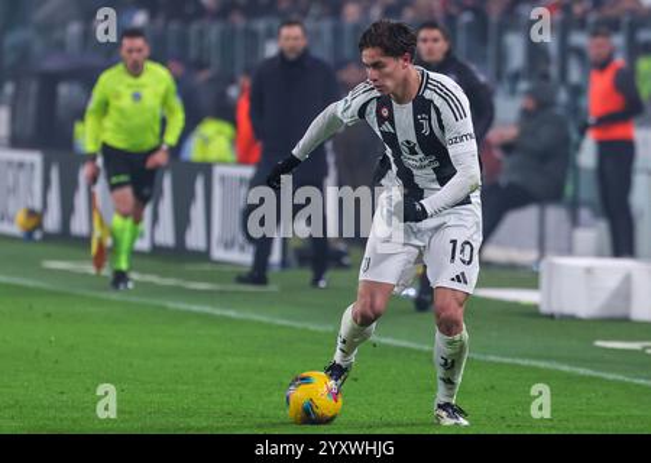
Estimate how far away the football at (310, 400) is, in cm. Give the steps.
Opposite edges: (286, 398), (341, 398)
Actual size ≈ 28.4 cm
Size in pixels = 341 − 286 = 55 px
Focal length ≈ 2240 px
Depth = focal length × actual size ÷ size in pixels = 2240 × 28.4 ÷ 55 = 1156.7 cm
